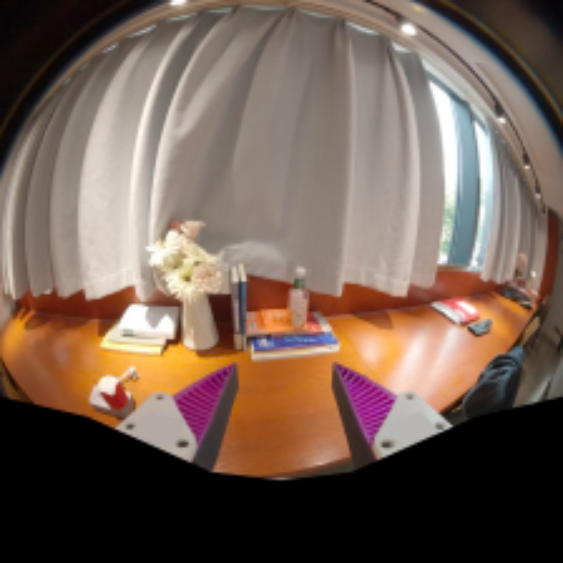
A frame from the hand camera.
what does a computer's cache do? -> it keeps recently or often used data close by so it can be reached faster.
i need the depth for the small bottle at pixel (297, 300) -> 27.4 inches
Quick sanity check: the blue book at pixel (292, 340) more than 16 inches out from the camera? (Y/N) -> Y
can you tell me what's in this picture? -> a gripper with purple-ridged fingers reaches over a wooden desk with a vase of flowers, books and a small bottle, in front of long pale curtains and a window.
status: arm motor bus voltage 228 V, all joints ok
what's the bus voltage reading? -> the motor bus voltage is 228 V.
Say which is nearer to the lens: point (373, 227) or the wooden desk at pixel (282, 428). -> The wooden desk at pixel (282, 428)
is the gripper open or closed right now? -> it's open, with a wide gap between the two fingers.
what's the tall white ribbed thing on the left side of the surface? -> it's a vase holding pale flowers.
